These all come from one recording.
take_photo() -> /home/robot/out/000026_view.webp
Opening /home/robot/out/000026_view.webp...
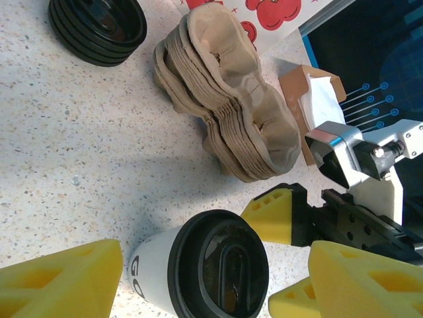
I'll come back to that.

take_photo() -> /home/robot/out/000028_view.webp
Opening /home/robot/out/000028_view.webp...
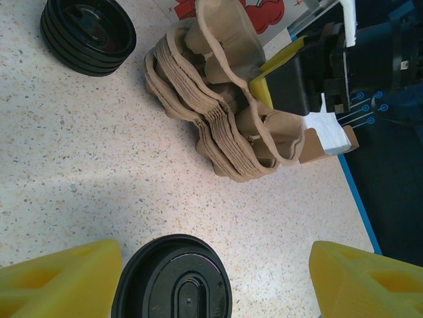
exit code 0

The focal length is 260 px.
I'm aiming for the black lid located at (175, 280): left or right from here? left
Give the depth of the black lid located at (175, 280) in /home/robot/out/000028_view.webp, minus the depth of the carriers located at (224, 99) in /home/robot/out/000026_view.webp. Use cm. -12.3cm
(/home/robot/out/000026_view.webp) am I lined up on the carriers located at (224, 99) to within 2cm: yes
